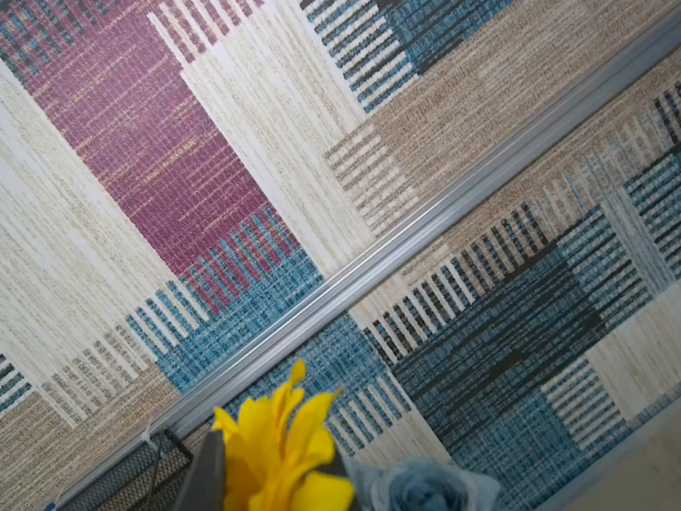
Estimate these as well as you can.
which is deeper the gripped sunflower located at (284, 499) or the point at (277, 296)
point at (277, 296)

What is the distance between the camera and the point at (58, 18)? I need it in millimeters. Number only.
358

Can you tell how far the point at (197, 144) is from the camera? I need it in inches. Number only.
16.6

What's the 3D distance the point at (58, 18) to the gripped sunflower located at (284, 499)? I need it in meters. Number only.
0.468

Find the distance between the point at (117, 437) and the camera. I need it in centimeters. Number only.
47.7

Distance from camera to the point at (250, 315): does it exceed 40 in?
nope

